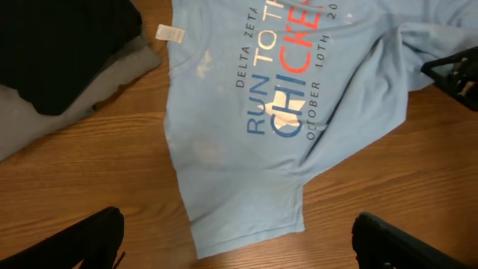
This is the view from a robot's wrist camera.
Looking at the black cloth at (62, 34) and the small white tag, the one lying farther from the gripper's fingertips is the small white tag.
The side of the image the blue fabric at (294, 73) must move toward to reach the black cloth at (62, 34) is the left.
